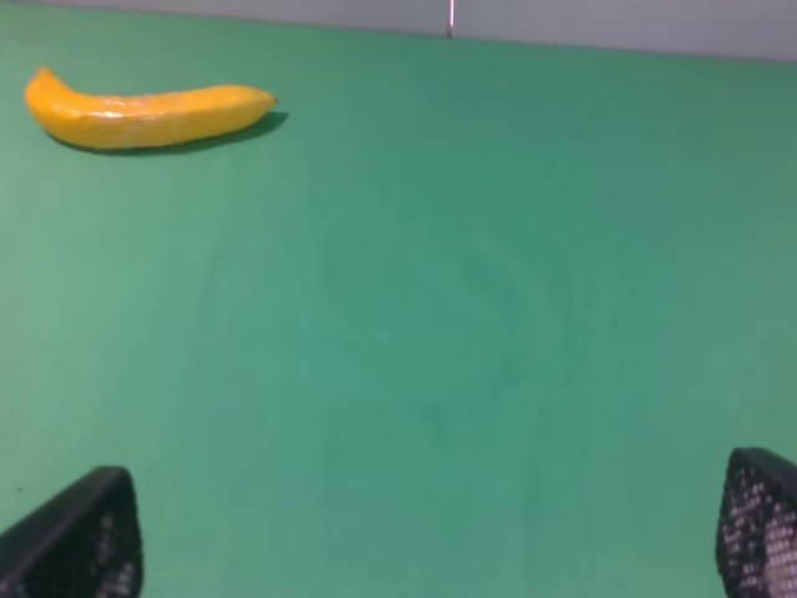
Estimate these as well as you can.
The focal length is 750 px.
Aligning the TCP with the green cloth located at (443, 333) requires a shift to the right.
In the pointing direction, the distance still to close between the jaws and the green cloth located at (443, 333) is 30.5 centimetres.
